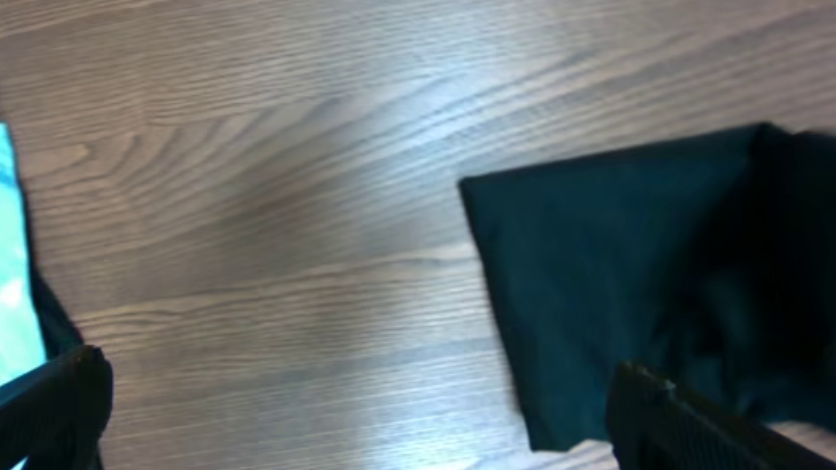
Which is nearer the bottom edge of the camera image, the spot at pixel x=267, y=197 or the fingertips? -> The fingertips
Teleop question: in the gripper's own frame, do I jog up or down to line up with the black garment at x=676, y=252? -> Down
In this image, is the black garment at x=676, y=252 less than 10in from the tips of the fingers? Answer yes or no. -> No
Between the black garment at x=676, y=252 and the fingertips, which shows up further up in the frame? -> The black garment at x=676, y=252
